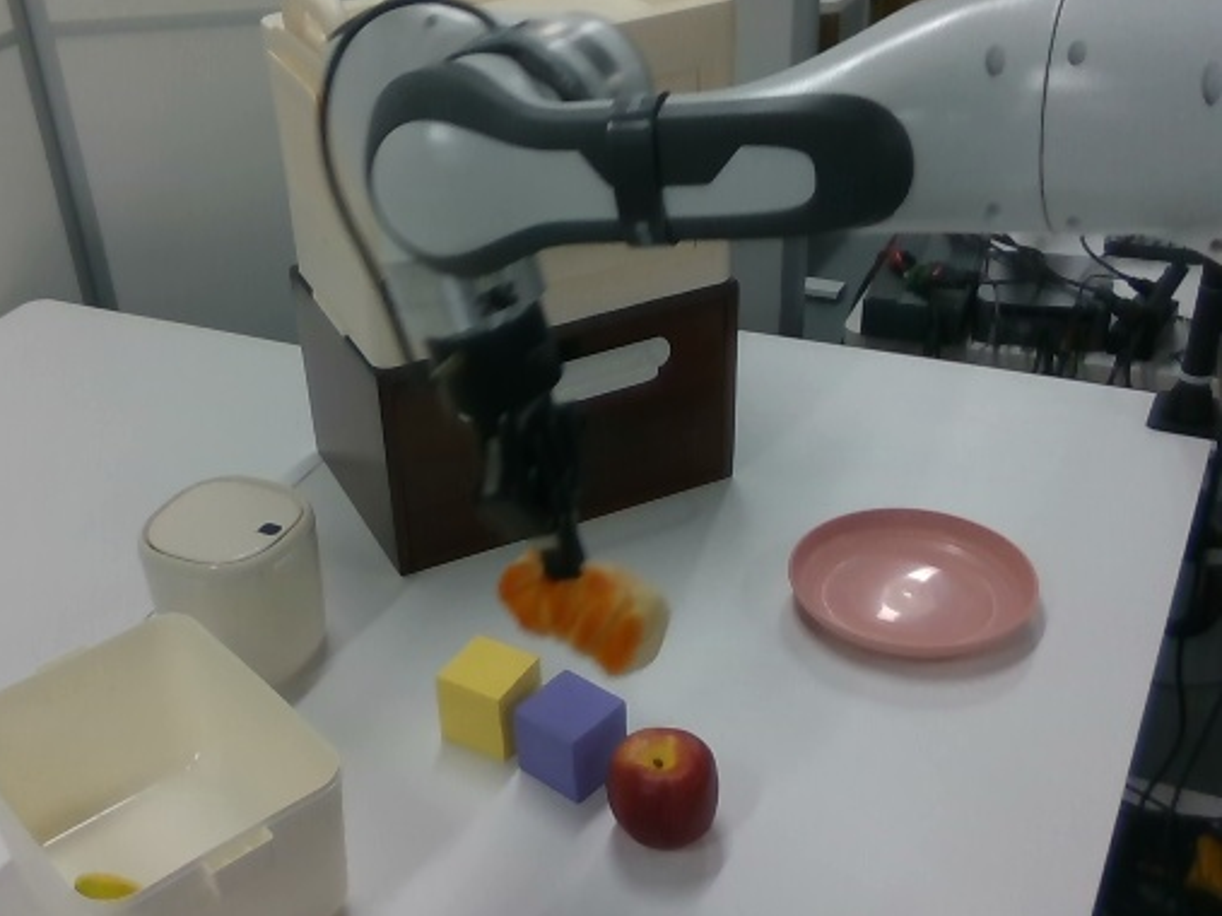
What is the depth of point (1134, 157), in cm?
58.9
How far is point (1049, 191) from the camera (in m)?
0.615
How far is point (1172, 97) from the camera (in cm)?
57.4
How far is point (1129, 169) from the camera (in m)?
0.593
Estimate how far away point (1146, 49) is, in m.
0.578
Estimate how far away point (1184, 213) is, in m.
0.603
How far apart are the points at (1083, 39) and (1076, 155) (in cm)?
4.5
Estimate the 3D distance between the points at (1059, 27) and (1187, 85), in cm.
5.6
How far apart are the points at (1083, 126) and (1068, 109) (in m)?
0.009
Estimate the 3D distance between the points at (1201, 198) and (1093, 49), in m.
0.075
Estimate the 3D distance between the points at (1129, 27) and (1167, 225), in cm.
8.7
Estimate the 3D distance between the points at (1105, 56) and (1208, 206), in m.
0.075
